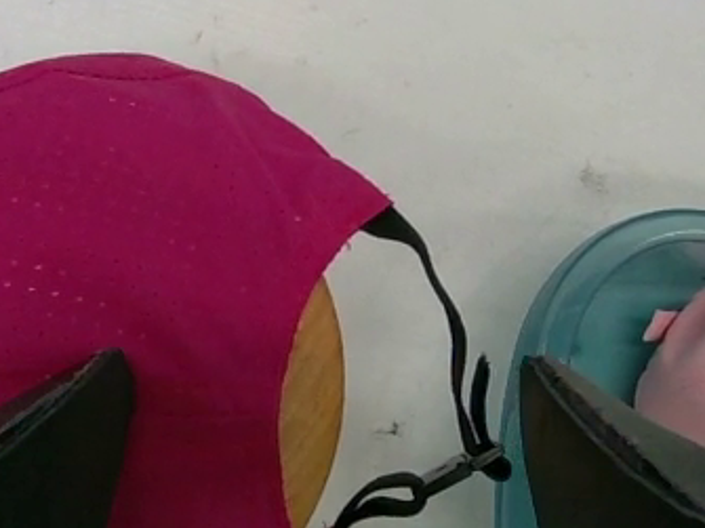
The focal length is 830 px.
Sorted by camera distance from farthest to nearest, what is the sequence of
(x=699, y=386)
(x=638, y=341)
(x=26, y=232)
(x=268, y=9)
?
(x=638, y=341)
(x=268, y=9)
(x=699, y=386)
(x=26, y=232)

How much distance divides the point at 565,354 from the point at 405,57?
0.176m

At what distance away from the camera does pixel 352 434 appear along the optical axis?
39.8 centimetres

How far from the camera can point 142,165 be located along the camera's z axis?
0.151 meters

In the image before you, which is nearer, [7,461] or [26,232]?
[7,461]

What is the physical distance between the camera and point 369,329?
40.6 cm

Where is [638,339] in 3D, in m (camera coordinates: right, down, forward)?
(0.152, 0.040, 0.439)

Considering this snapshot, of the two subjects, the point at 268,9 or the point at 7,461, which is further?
the point at 268,9

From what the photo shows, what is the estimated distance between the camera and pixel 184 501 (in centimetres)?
14.9

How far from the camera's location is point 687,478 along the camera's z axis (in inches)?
3.45

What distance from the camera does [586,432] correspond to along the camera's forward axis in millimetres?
106

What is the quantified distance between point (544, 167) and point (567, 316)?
0.394 ft

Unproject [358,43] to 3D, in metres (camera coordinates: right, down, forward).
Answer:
(0.003, -0.112, 0.420)

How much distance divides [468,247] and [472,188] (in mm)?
31

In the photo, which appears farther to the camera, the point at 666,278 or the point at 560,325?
the point at 666,278

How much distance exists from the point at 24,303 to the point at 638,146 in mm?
383

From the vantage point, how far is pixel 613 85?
452 mm

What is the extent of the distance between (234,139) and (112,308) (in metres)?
0.038

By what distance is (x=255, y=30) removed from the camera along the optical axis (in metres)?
0.408

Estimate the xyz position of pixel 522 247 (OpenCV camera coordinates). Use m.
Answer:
(0.088, -0.009, 0.430)

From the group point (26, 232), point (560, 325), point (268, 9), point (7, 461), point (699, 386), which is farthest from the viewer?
point (268, 9)

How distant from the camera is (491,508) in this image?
411mm

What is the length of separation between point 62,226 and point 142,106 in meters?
0.028
